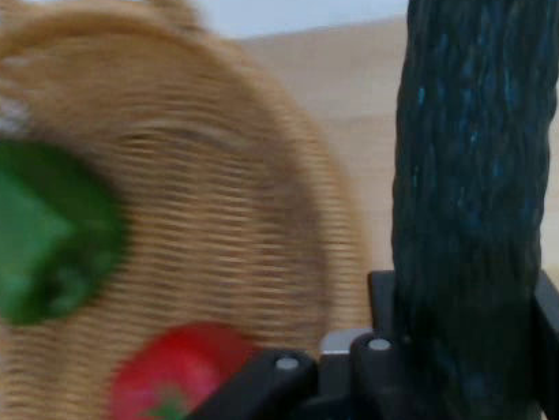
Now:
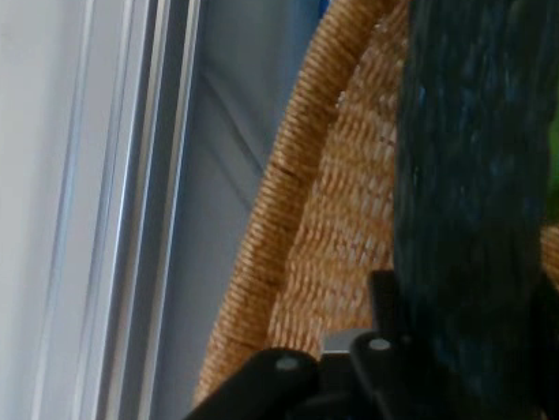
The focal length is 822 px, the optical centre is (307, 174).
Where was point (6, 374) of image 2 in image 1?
out of view
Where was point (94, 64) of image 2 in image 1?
out of view
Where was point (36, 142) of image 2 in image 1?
out of view
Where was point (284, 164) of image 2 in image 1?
out of view
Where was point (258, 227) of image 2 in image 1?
out of view
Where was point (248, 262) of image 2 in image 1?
out of view
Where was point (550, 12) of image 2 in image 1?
moved
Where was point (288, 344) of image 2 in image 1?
out of view
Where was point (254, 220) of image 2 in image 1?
out of view
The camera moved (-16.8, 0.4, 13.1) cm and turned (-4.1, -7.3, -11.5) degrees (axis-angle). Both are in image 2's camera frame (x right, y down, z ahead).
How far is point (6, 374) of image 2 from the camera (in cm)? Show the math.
In image 1: out of view, so can't triangulate
Depth ≈ 51.4 cm
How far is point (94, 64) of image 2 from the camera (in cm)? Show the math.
In image 1: out of view, so can't triangulate
Depth ≈ 50.2 cm
